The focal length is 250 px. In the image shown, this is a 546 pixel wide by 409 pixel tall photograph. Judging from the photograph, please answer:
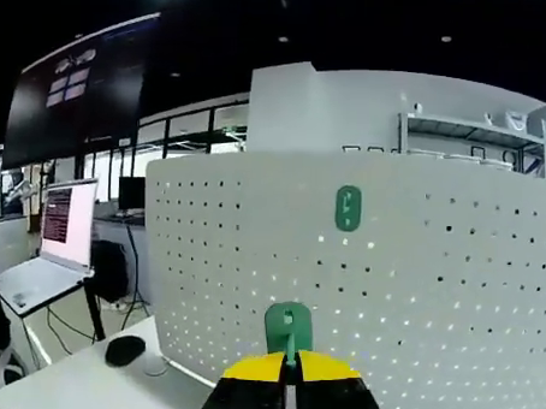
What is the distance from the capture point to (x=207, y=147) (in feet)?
12.87

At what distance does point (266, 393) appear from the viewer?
0.207 feet

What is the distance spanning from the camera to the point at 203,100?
3.87m

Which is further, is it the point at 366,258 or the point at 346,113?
the point at 346,113

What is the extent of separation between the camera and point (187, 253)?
1.120 ft

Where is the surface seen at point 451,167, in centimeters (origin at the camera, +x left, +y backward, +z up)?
(-16.5, -19.3, 3.9)

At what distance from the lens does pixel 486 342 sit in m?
0.17

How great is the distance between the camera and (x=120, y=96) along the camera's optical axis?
0.45 m

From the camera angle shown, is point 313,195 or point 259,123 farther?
point 259,123

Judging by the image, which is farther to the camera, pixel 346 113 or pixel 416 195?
pixel 346 113

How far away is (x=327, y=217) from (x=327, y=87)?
2.79m

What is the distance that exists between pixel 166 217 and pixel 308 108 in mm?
2642

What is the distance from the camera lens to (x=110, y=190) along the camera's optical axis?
438.1 centimetres

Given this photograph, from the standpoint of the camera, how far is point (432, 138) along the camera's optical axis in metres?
2.12

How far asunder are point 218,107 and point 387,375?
4123 mm

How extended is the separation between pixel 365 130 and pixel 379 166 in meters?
2.51

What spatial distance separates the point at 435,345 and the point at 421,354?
0.02 meters

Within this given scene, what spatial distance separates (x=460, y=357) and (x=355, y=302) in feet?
0.47

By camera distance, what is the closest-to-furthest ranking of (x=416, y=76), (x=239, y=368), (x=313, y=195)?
(x=239, y=368)
(x=313, y=195)
(x=416, y=76)

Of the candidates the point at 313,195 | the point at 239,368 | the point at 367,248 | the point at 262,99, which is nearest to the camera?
the point at 239,368

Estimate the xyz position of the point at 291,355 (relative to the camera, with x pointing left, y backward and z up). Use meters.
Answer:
(-0.008, -0.102, -0.069)

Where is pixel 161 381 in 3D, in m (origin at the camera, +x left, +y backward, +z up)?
(0.202, -0.332, -0.301)

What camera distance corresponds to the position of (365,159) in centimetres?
23.1
